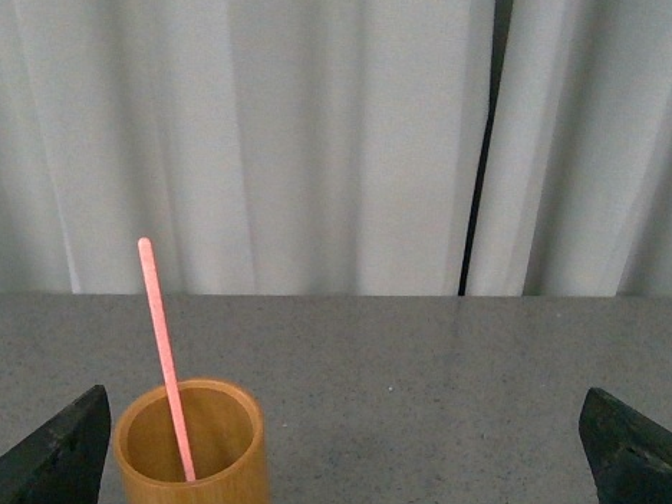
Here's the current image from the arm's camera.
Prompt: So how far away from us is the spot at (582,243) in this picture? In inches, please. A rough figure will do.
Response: 26 in.

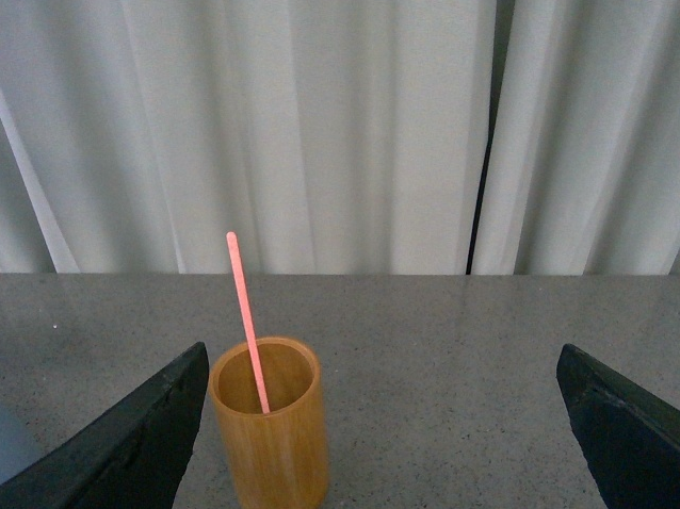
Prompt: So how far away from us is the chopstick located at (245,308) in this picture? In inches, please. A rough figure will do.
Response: 12 in.

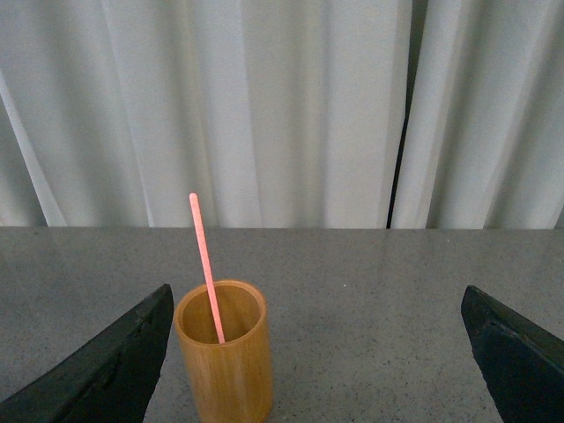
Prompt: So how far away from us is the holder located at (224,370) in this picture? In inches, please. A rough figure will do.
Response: 11 in.

